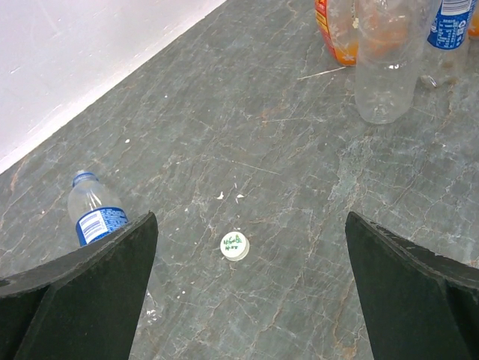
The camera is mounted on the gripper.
1. To have a horizontal scan of the image reach the bottle seen at (447, 39) before the small white cap seen at (233, 244), should it begin at the right or left edge?
right
2. Turn the photo upside down with a half-turn. Is the bottle seen at (447, 39) then to the right or left of the small white cap seen at (233, 244)?
left
